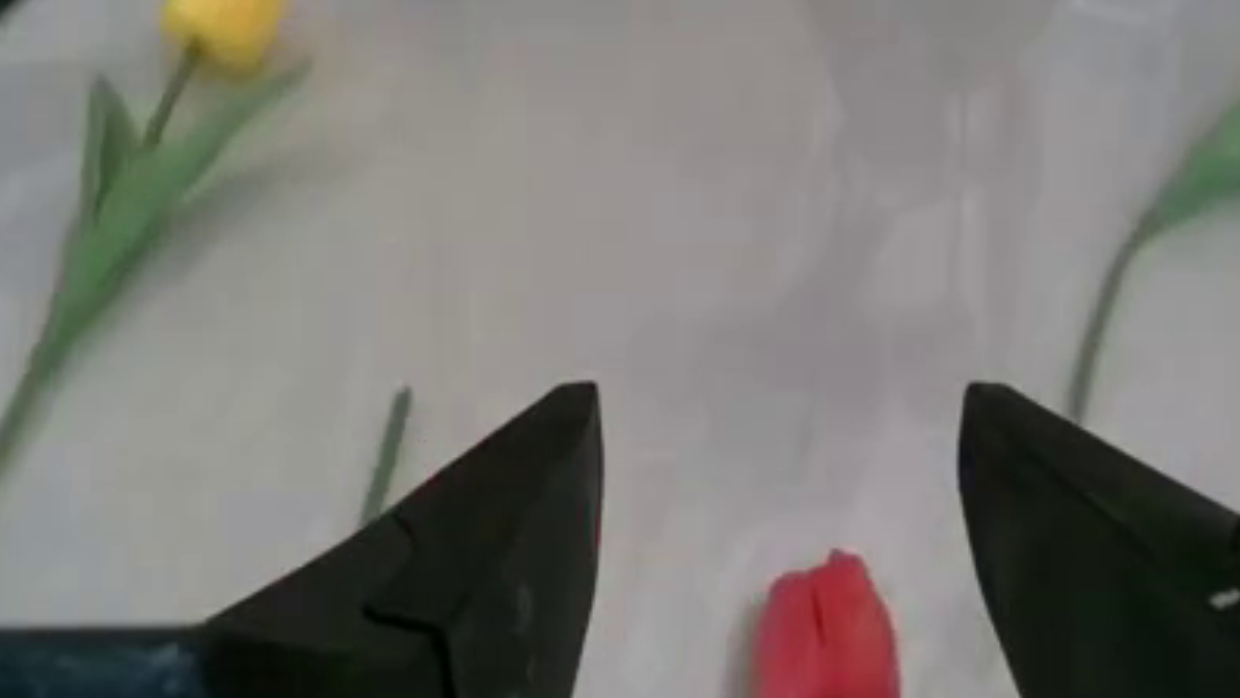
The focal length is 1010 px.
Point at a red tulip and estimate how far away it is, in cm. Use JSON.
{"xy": [824, 618], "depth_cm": 23.7}
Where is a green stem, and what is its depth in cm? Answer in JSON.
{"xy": [403, 397], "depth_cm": 28.4}
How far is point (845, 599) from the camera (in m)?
0.24
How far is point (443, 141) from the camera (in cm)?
33.9
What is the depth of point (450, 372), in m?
0.29
